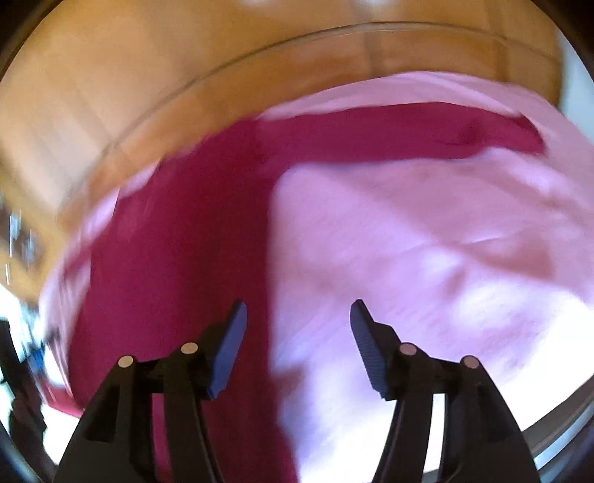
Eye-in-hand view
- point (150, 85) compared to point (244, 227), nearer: point (244, 227)
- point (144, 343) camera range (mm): 199
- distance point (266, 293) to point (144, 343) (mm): 161
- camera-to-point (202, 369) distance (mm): 70
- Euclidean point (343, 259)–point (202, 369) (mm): 136
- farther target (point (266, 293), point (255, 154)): point (255, 154)
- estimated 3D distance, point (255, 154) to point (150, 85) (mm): 383
